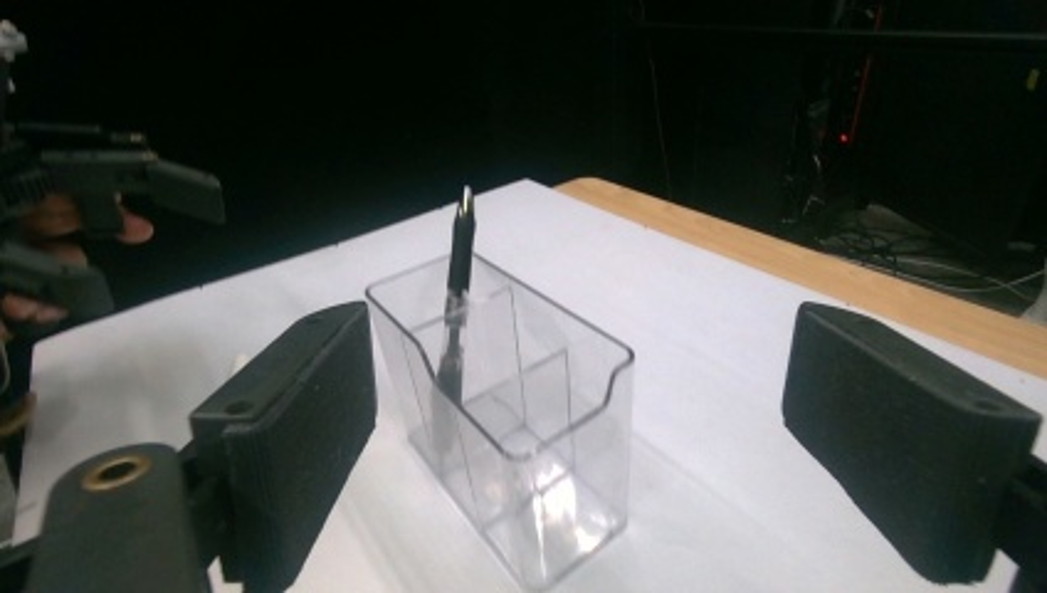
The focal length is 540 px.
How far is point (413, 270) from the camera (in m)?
0.278
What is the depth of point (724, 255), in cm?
51.0
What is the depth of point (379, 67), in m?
1.042
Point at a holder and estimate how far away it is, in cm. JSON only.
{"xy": [519, 408], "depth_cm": 23.7}
